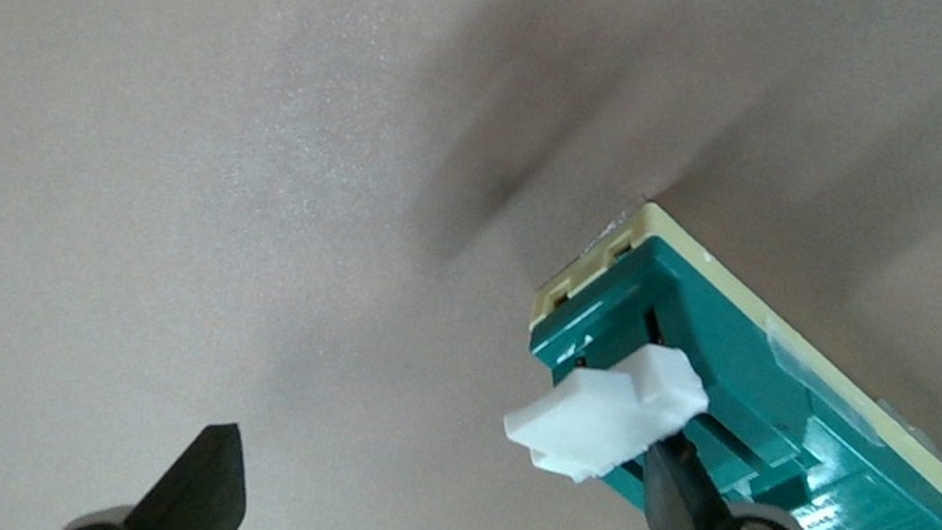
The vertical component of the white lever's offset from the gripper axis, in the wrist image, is 19 mm up.
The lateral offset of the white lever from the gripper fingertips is 34 mm right.
